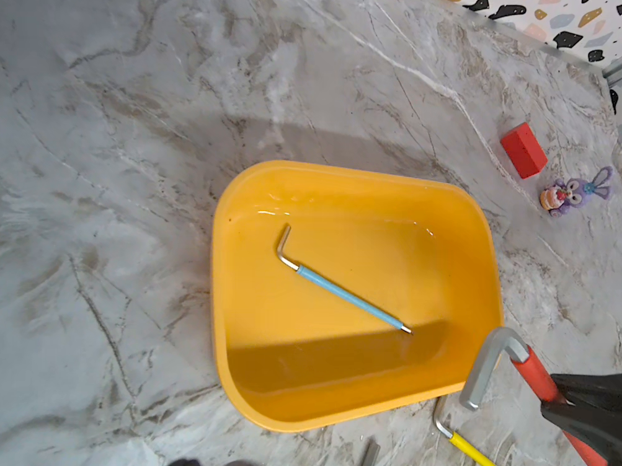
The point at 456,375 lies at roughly 13.3 inches from the camera.
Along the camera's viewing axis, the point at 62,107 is 12.3 inches out.
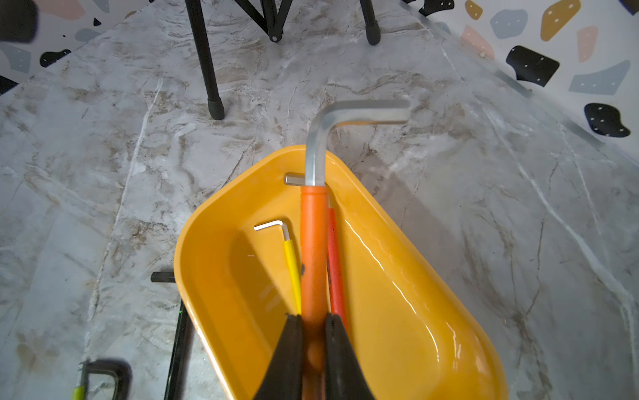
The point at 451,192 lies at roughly 9.7 inches from the camera.
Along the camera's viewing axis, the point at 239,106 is 11.9 inches out.
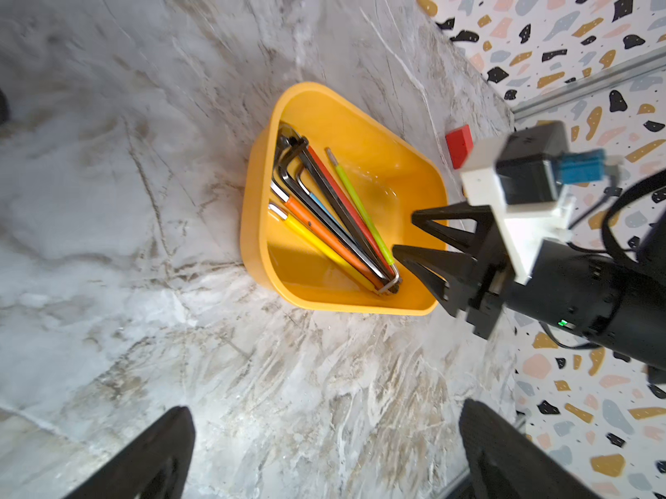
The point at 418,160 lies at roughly 12.3 inches from the camera.
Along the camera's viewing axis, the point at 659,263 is 6.1 inches out.
